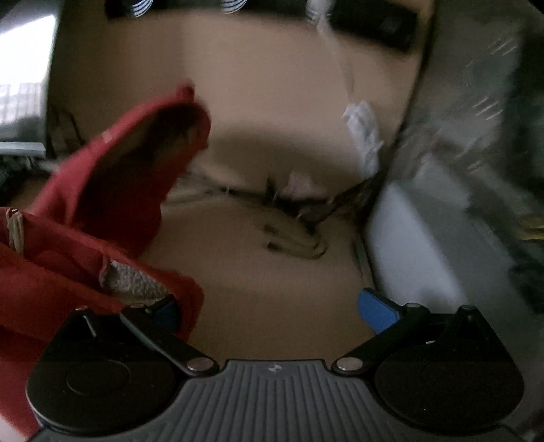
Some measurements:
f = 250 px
* **the spot at (x=295, y=120) depth:** 330 mm.
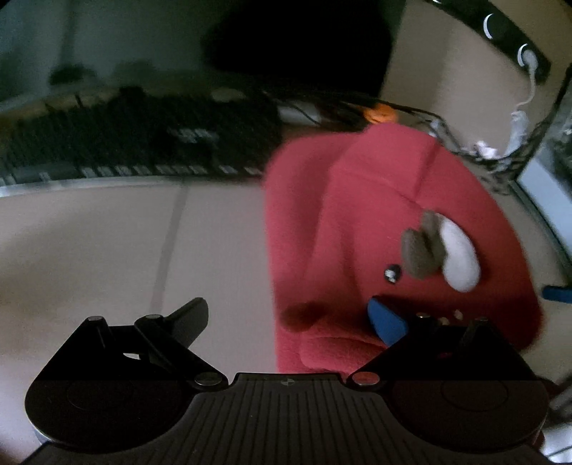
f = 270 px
* **the spot at (x=237, y=148) depth:** 277 mm.
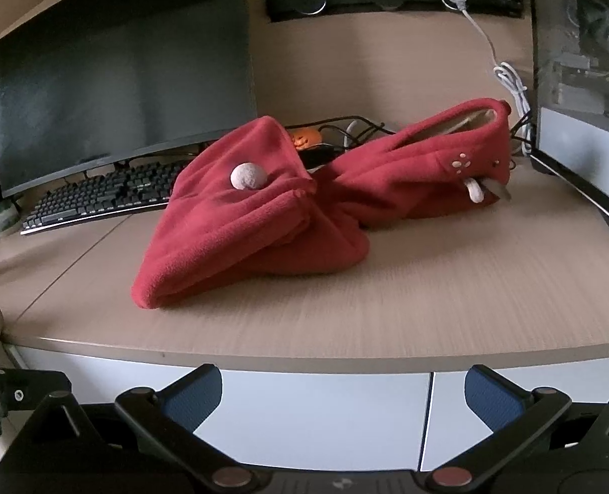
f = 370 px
* **the spot at (x=432, y=287) depth:** 297 mm.
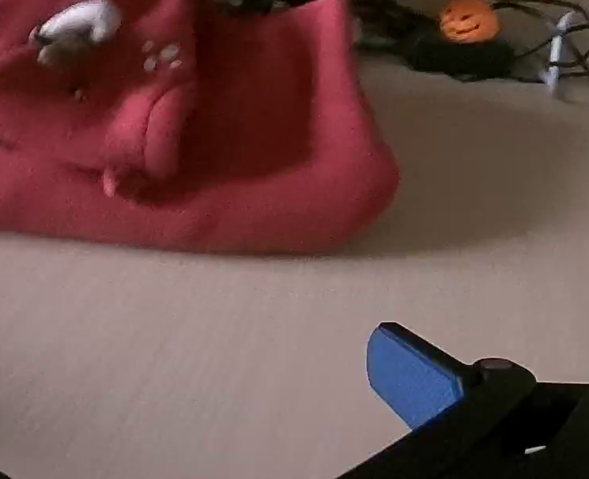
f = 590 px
* **the spot at (x=526, y=387) depth:** 89 mm.
